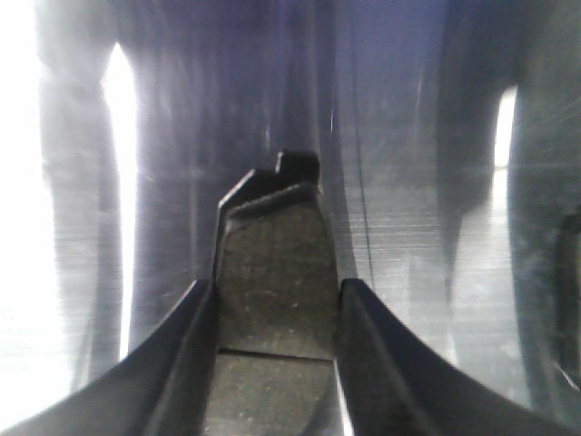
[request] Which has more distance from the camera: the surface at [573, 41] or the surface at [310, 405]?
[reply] surface at [573, 41]
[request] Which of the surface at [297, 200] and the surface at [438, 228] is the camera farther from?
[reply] surface at [438, 228]
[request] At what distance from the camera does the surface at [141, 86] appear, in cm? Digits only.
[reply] 25.5
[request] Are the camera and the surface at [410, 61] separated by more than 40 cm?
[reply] No.
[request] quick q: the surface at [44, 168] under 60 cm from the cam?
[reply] Yes.
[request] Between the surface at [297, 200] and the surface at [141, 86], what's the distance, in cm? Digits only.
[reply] 17.8
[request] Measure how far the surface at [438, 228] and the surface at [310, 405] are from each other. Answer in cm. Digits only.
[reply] 17.9
